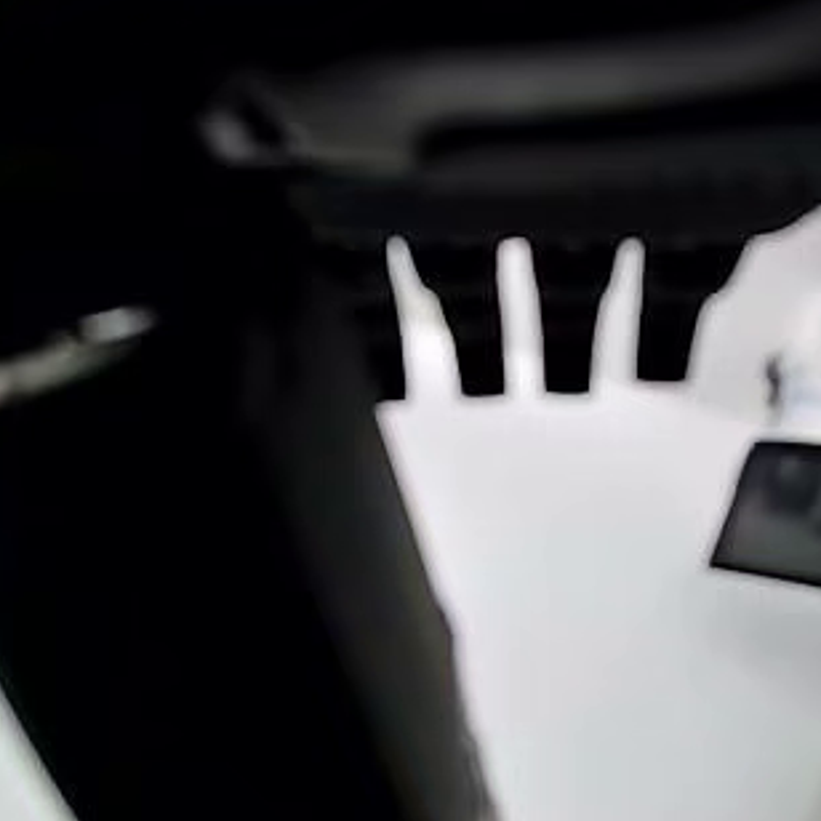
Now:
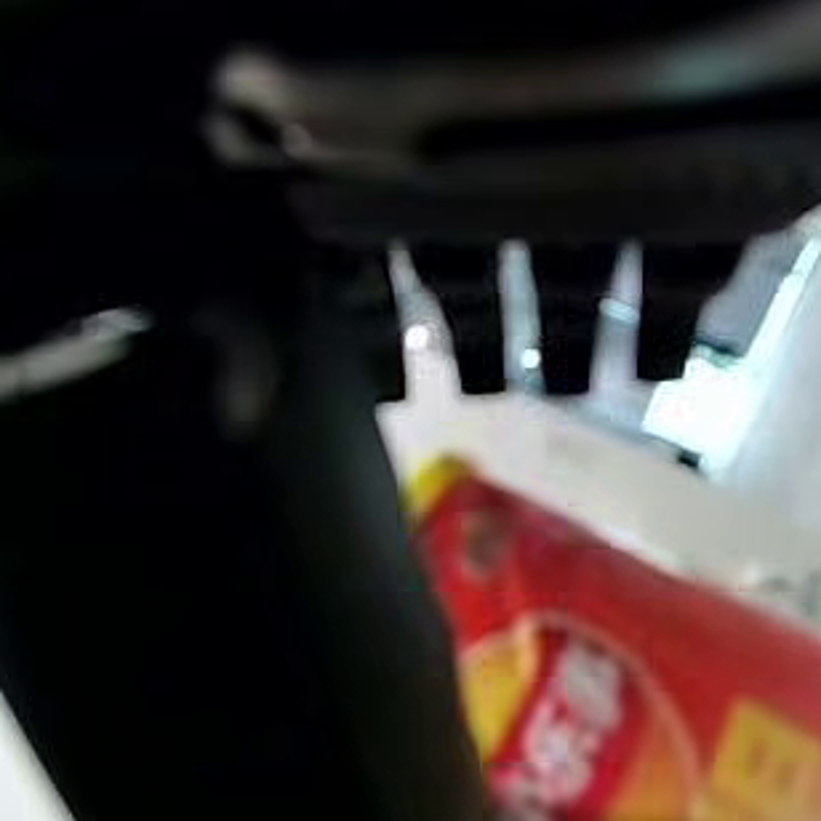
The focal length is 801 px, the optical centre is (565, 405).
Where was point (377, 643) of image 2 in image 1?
on the gripper
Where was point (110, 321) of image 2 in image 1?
on the gripper
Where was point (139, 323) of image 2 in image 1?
on the gripper
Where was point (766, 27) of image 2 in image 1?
on the gripper
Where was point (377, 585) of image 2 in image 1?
on the gripper
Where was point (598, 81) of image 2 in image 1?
on the gripper
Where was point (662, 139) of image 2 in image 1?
on the gripper
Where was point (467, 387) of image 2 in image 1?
on the gripper
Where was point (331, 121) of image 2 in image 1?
on the gripper
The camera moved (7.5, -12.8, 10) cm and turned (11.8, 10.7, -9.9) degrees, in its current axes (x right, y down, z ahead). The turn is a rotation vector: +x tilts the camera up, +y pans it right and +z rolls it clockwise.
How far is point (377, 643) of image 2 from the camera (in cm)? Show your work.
Same point in image 1: it moves with the camera, so can't triangulate
Estimated depth ~ 6.2 cm
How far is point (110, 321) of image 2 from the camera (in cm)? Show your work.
Same point in image 1: it moves with the camera, so can't triangulate
Estimated depth ~ 5.3 cm
